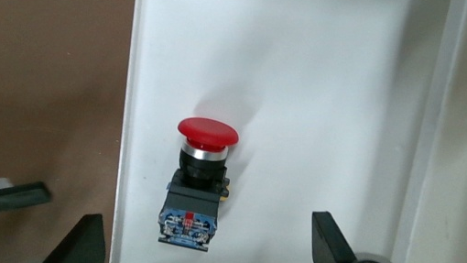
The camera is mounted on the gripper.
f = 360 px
The distance from the fingertips to the red button is 5.7 cm.
